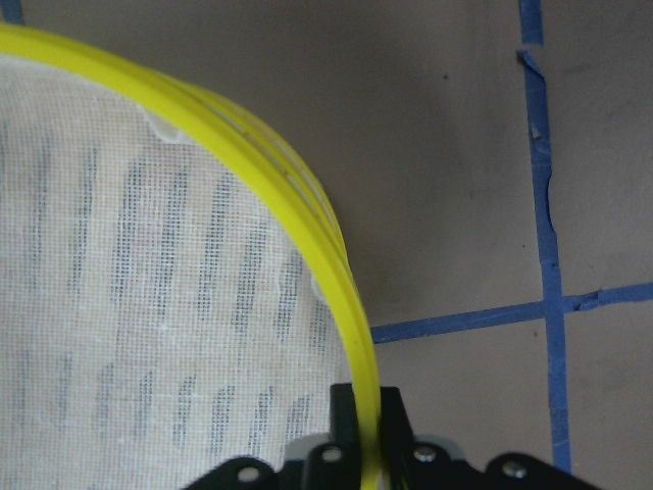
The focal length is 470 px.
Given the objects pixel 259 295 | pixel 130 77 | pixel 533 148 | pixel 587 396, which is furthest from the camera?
pixel 587 396

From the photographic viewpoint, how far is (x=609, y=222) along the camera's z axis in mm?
243

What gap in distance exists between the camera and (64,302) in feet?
0.498

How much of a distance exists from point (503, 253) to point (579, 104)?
81 mm

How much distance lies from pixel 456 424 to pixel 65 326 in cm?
21.0

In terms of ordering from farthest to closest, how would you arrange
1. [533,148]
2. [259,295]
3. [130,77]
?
[533,148] → [259,295] → [130,77]

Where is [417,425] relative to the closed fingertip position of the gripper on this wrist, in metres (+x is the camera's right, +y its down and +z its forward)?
(0.039, 0.045, 0.109)

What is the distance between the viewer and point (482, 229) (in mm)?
244

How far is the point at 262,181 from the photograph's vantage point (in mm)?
93

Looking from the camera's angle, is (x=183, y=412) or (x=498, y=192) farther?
(x=498, y=192)

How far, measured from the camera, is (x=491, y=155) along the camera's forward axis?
23.6 cm

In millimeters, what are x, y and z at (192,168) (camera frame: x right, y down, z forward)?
(-41, -23, 144)

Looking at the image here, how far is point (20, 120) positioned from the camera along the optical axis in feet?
0.452

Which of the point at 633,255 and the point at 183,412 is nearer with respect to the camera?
the point at 183,412

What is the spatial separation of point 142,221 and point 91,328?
0.130 feet

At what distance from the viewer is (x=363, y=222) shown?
0.800 feet

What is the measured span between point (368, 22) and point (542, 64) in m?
0.085

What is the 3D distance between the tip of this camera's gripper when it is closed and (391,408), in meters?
0.024

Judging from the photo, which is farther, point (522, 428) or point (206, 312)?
point (522, 428)

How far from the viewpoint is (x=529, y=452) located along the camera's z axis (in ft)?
0.896

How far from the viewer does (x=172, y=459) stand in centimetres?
16.1

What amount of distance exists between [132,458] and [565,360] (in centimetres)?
22.1

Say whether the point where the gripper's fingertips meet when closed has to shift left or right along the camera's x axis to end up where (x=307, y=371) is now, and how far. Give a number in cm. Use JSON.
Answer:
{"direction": "left", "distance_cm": 1.9}

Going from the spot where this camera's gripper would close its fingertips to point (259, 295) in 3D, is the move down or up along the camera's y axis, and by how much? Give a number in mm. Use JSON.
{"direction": "up", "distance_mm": 41}

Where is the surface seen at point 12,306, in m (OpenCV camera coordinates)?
(-0.101, 0.020, 0.151)

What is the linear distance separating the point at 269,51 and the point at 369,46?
1.87 inches

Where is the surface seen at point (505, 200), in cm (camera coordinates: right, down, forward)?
(9.0, -2.3, 24.1)
